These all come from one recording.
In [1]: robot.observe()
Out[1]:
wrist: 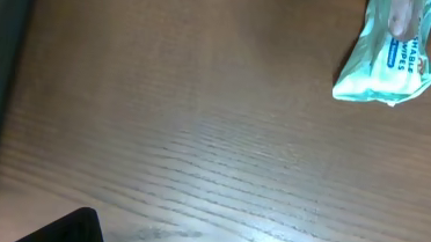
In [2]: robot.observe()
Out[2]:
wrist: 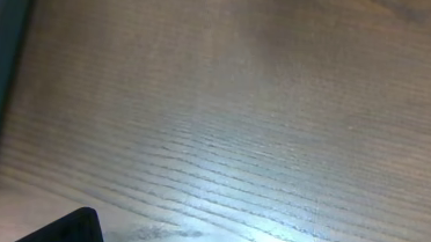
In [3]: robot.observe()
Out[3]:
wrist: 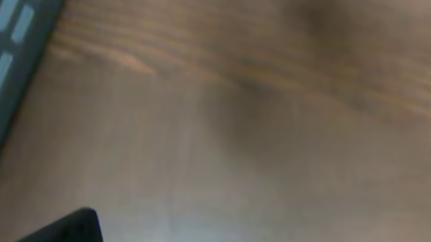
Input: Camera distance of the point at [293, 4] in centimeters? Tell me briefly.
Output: Approximately 32.2 cm.
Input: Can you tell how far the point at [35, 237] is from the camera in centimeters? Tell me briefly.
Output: Around 8.5 cm.
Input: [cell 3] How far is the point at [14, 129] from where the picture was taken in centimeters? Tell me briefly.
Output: 31.5 cm.
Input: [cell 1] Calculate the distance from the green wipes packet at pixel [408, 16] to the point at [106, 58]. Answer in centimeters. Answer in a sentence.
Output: The distance is about 20.8 cm.
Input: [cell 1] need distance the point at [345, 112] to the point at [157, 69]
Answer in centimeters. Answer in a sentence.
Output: The distance is about 13.8 cm.
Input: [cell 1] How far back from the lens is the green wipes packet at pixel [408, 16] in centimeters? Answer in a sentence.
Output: The camera is 20.7 cm from the green wipes packet at pixel [408, 16].
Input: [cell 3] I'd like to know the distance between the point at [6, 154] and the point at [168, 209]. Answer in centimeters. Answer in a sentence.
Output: The distance is about 12.9 cm.
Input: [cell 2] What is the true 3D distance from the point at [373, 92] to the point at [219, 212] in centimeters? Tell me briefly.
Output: approx 14.2 cm
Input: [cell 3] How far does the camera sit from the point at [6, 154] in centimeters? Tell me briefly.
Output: About 31.2 cm.
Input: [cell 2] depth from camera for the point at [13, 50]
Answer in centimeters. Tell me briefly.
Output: Looks like 28.3 cm.
